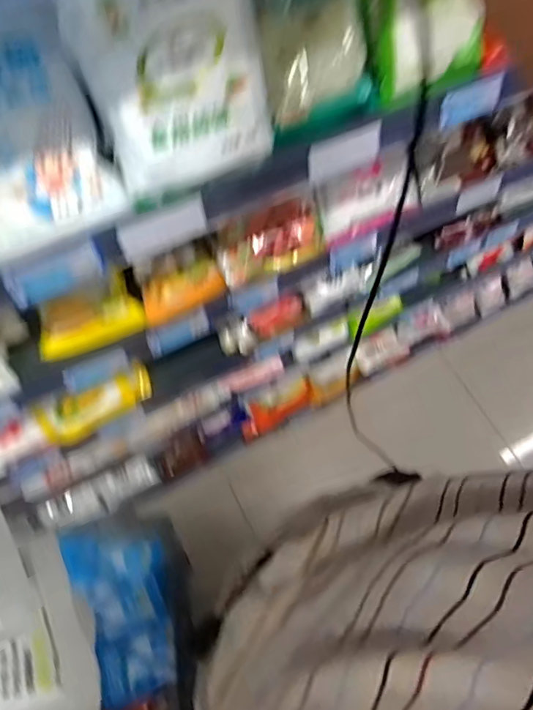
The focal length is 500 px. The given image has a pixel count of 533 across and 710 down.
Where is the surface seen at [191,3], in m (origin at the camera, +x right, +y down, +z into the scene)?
(-0.056, -0.264, 0.377)

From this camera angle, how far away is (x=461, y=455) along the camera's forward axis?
137.1cm

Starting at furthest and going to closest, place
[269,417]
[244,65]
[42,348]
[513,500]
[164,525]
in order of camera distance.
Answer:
1. [269,417]
2. [164,525]
3. [42,348]
4. [244,65]
5. [513,500]

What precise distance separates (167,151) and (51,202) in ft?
0.360

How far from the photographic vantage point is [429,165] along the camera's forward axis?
0.742 m

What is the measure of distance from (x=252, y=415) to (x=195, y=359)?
0.336 metres

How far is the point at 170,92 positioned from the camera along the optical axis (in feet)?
1.319

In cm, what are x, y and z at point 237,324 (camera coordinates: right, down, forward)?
(-5.2, -5.4, 89.5)

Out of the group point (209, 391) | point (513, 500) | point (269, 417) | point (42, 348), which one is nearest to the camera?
point (513, 500)

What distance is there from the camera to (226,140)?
17.76 inches

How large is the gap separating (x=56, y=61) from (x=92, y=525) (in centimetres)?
65.0

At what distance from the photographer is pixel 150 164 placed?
0.436 metres

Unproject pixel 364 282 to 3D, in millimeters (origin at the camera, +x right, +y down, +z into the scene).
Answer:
(187, -140, 963)

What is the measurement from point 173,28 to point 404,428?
3.925ft

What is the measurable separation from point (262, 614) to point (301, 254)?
467 millimetres

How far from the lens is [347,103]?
497 mm

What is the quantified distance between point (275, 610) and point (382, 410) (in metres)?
1.038

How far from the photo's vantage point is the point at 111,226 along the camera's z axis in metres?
0.463

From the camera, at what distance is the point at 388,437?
1.409 metres

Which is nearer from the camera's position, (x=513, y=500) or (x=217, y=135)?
(x=513, y=500)

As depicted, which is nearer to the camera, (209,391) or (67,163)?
(67,163)

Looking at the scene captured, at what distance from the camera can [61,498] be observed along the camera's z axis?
1.197 metres

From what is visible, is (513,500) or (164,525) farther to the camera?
(164,525)
